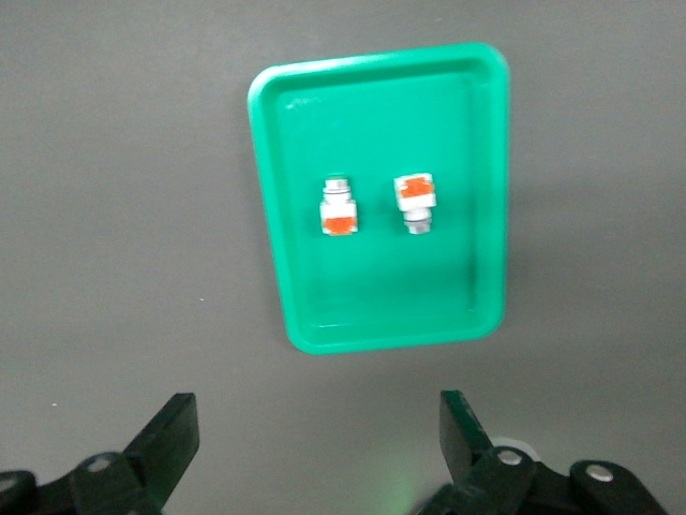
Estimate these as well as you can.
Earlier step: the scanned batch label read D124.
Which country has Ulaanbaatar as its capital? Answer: Ulaanbaatar is the capital of Mongolia.
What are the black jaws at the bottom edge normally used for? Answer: Gripping and picking up objects.
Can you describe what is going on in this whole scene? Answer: A shallow green tray with rounded corners sits on a plain grey surface, holding two small white pieces with orange patches and metallic-looking ends. Two black gripper jaws reach in from the bottom corners, and they aren't holding anything.
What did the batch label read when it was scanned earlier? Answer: The batch label read D124.
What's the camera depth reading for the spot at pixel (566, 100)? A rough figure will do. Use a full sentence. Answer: The distance from the camera to the spot at pixel (566, 100) is 18 inches.
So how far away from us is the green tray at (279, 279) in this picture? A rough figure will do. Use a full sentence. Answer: The distance between the lens and the green tray at (279, 279) is 19 inches.
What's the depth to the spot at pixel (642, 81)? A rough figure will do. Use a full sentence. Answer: Measured from the camera, the spot at pixel (642, 81) is 17 inches away.
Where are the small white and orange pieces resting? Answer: They are resting side by side in the green tray.
